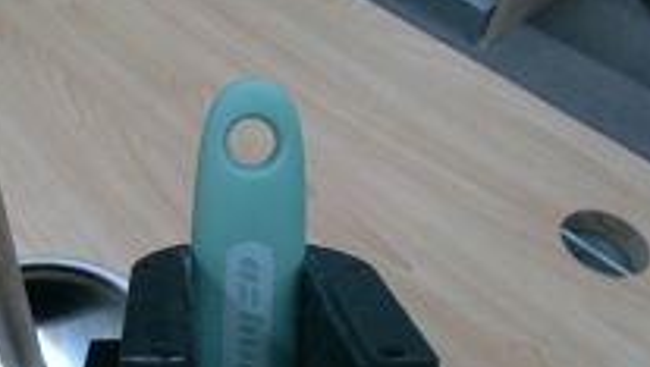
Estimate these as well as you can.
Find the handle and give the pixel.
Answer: <249, 180>
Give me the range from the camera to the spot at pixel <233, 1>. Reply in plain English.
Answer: Seen from the camera, the spot at pixel <233, 1> lies at a depth of 543 millimeters.
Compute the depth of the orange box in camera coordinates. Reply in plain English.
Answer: The camera can't see the orange box from here.
